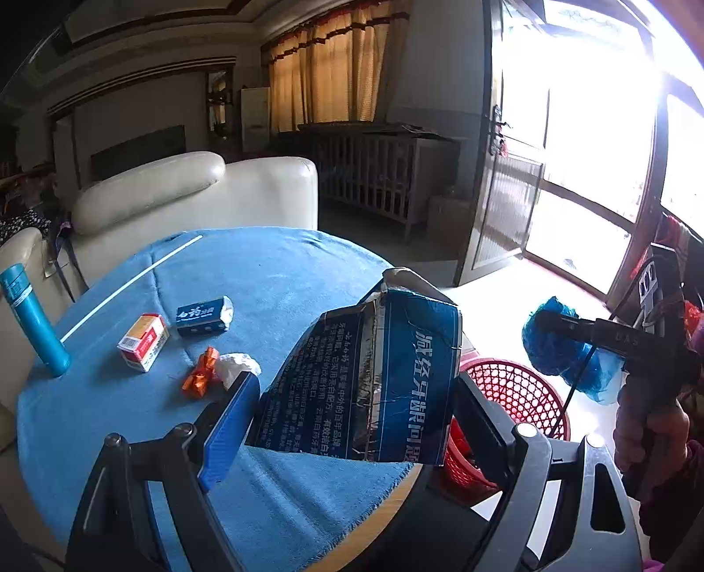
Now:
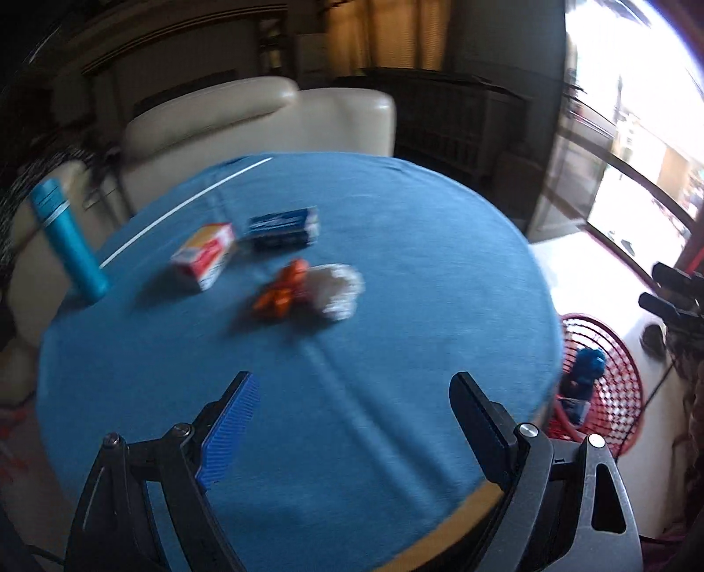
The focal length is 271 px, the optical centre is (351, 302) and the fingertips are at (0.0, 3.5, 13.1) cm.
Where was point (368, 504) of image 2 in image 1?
[269, 535]
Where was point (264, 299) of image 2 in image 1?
[188, 381]
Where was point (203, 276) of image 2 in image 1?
[142, 360]
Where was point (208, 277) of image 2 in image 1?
[146, 361]
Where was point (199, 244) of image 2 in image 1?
[138, 334]
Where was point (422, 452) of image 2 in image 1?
[310, 496]
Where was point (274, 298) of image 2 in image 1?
[194, 381]
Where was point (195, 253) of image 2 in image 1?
[135, 342]
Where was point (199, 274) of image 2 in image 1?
[139, 359]
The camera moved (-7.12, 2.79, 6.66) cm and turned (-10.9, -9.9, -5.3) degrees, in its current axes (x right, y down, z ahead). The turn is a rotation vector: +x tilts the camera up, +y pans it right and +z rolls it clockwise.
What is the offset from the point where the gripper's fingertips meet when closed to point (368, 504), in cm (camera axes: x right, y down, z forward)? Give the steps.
In image 1: (269, 535)
Lens distortion: too large to triangulate
Depth ≈ 15.3 cm
Right of the camera ≈ 1.2 cm
Down from the camera ≈ 14.5 cm
Offset = (right, down, depth) - fingertips = (1.2, 14.5, 15.3) - (0.0, 3.5, 13.1) = (1.2, 11.0, 2.2) cm
Would the fingertips close on that exact spot? no
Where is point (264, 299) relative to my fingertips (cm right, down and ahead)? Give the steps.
In image 1: (188, 381)
Lens distortion: too large to triangulate
Depth ≈ 25.9 cm
Right of the camera ≈ -8.7 cm
Down from the camera ≈ -0.3 cm
Offset = (right, down, depth) - fingertips = (-8.7, -0.3, 25.9) - (0.0, 3.5, 13.1) = (-8.7, -3.8, 12.8) cm
Would the fingertips close on that exact spot? no
